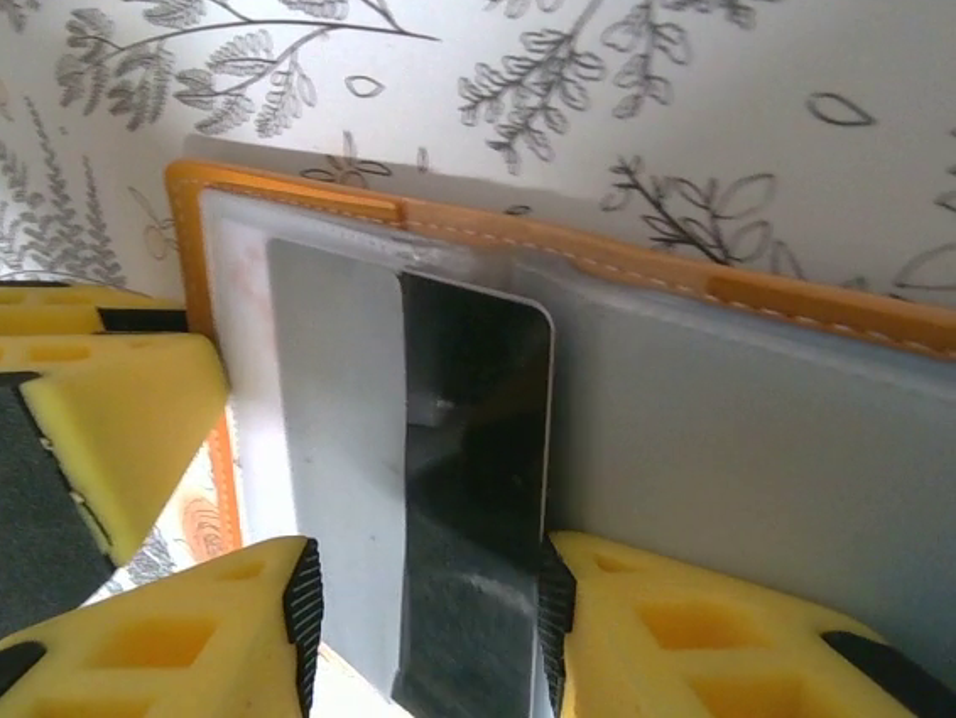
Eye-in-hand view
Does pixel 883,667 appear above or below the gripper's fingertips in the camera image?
below
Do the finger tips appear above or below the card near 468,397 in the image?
below
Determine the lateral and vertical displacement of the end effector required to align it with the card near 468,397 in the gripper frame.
right 5 mm, up 23 mm
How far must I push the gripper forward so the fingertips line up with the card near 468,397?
7 mm
